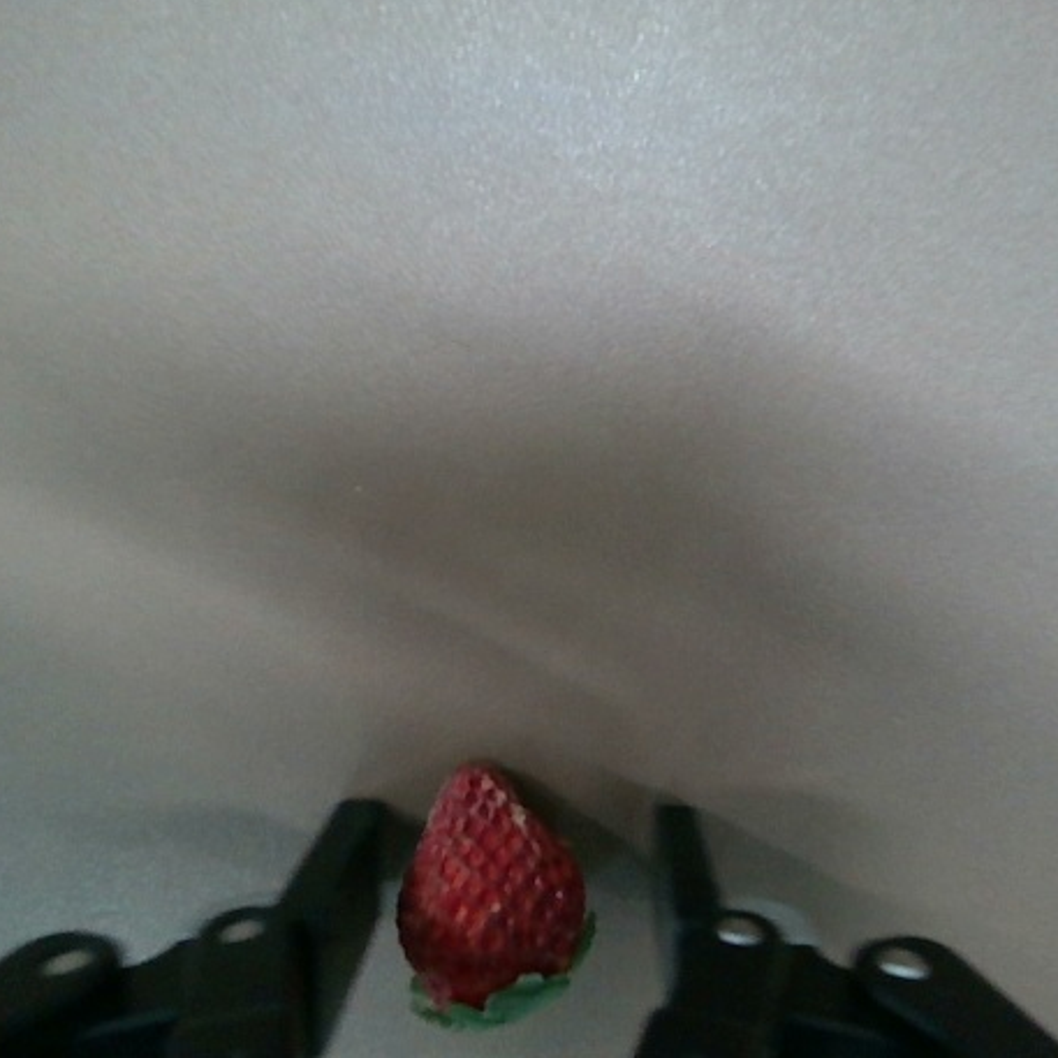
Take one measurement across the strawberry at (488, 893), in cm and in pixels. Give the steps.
Physical span ≈ 2.7 cm
Endpoints: (401, 893), (584, 893)
Apparent span = 584 - 401 = 183 px
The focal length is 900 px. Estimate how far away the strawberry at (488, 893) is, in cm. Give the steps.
Distance from the camera = focal length × physical span / apparent span = 900 × 2.7 / 183 = 13.3 cm
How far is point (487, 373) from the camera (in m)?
0.130
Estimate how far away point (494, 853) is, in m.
0.129
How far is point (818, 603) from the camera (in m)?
0.139
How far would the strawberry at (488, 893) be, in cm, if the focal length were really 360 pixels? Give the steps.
Distance from the camera = focal length × physical span / apparent span = 360 × 2.7 / 183 = 5.3 cm
